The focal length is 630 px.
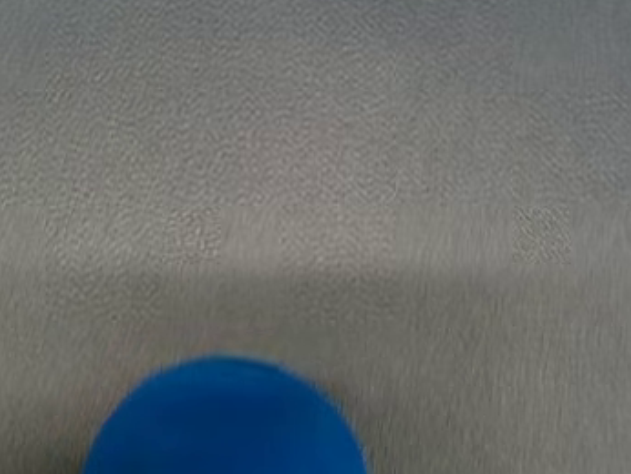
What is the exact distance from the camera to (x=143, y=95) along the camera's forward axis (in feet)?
0.486

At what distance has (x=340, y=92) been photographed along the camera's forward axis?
0.499 feet

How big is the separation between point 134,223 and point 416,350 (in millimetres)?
67

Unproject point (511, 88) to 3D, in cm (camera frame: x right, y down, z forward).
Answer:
(4.5, -3.4, 15.5)

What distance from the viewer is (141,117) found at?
0.147 m

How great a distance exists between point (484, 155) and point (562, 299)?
0.036 meters

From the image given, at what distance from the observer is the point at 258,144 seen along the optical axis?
0.146 metres

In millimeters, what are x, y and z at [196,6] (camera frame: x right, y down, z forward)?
(-29, -55, 157)

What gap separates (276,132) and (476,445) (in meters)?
0.081

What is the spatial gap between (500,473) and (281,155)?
0.270 ft

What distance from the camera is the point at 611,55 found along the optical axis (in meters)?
0.160

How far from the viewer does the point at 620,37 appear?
0.162 meters

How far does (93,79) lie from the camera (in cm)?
14.9

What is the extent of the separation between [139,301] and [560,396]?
91 mm

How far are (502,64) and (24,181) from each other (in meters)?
0.113

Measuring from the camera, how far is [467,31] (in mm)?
159

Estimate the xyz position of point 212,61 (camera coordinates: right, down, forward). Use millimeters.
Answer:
(-24, -41, 152)

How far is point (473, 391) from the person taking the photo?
0.132m
